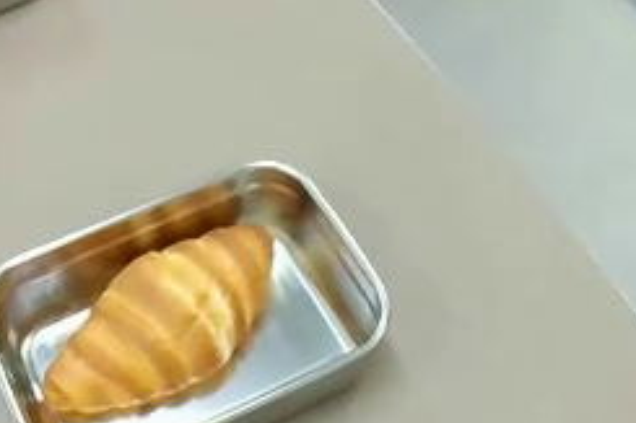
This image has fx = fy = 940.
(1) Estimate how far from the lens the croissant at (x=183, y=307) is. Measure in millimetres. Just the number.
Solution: 462
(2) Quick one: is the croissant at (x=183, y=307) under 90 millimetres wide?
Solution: Yes
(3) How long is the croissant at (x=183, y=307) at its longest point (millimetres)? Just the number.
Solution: 132
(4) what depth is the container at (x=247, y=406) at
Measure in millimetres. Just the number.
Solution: 432
